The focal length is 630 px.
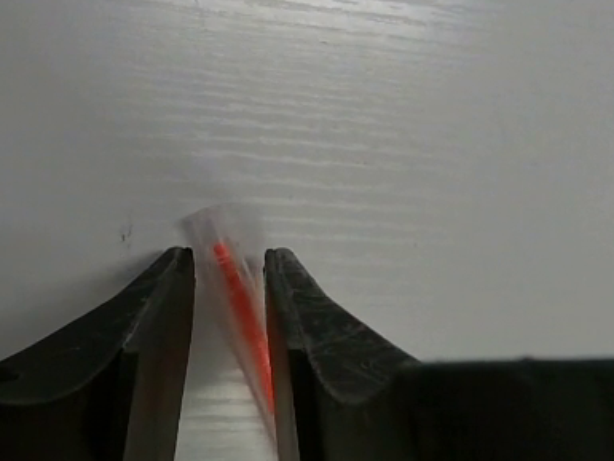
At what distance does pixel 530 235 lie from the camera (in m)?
0.18

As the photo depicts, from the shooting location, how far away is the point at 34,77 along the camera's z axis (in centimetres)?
13.0

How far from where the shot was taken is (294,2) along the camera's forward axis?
0.15m

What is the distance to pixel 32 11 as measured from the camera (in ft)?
0.42

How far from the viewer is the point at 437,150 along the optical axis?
0.557 feet

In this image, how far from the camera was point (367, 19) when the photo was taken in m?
0.16

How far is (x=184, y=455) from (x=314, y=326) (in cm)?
7.9

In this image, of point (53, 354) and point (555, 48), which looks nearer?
point (53, 354)

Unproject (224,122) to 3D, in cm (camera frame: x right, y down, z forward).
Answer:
(-2.0, -2.6, 14.7)

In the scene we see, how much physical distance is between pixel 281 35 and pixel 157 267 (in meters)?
0.06

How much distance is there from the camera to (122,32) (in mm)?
135

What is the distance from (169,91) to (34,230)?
4.4 cm

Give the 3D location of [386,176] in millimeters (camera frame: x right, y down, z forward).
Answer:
(20, -14, 165)

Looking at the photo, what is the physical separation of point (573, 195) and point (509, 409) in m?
0.17

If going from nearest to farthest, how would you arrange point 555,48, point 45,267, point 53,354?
point 53,354 → point 45,267 → point 555,48

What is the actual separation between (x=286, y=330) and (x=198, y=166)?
6.4cm

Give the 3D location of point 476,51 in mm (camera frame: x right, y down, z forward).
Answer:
(45, -48, 170)

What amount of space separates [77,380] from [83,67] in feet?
0.28

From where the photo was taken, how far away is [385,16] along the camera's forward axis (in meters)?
0.16

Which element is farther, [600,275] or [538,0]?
[600,275]

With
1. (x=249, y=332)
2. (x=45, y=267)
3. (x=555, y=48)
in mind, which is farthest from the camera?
(x=555, y=48)

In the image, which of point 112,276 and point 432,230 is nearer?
point 112,276

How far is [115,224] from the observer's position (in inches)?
5.57
